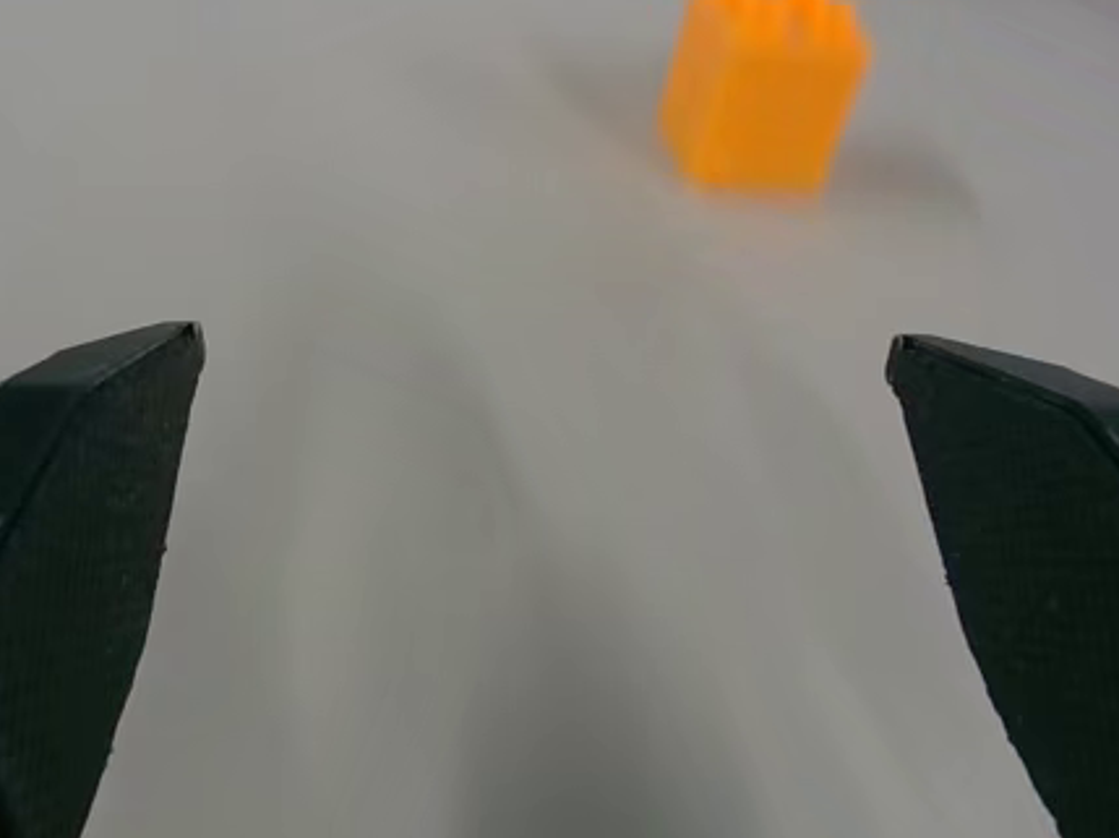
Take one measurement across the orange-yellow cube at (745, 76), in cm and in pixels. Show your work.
Physical size: about 4.6 cm
Edges: (670, 58), (853, 102)
Size in pixels = sqrt((853 - 670)^2 + (102 - 58)^2) = 188 px
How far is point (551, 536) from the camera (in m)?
0.150
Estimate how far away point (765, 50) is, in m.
0.223
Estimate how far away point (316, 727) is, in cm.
12.1
